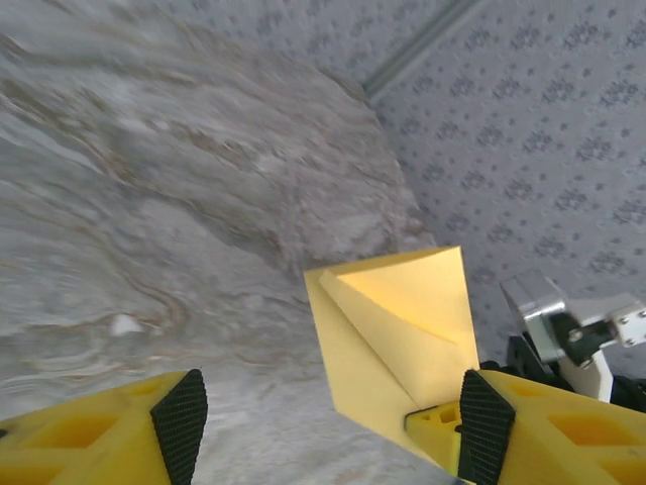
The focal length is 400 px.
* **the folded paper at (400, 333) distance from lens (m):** 0.229
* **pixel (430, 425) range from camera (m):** 0.239
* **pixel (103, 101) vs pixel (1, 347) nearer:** pixel (1, 347)
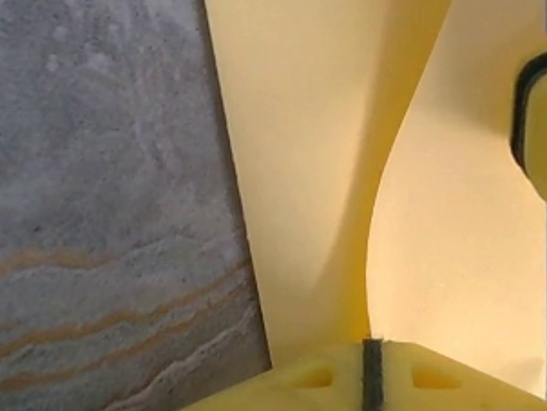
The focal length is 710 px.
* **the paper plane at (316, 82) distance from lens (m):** 0.093
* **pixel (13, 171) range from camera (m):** 0.069
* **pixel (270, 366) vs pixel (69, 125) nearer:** pixel (69, 125)
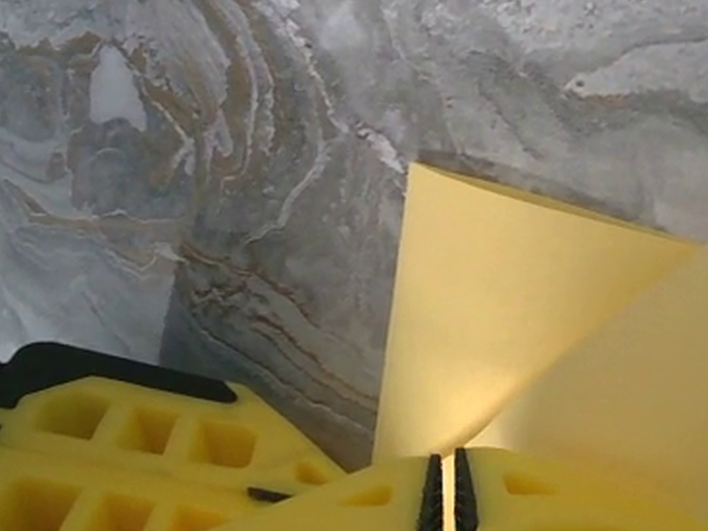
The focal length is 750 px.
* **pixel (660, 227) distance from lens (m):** 0.093
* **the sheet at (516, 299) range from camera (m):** 0.109
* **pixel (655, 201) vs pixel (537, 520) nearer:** pixel (537, 520)
